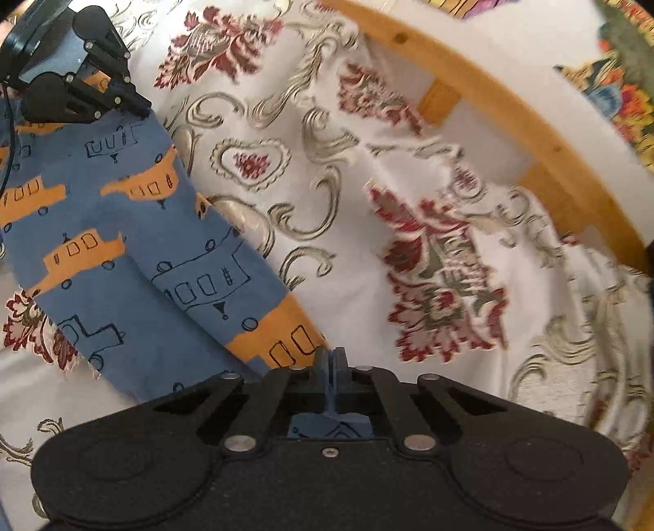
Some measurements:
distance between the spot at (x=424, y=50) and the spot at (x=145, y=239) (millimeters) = 449
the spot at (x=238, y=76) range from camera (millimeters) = 269
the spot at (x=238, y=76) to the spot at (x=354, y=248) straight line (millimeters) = 243
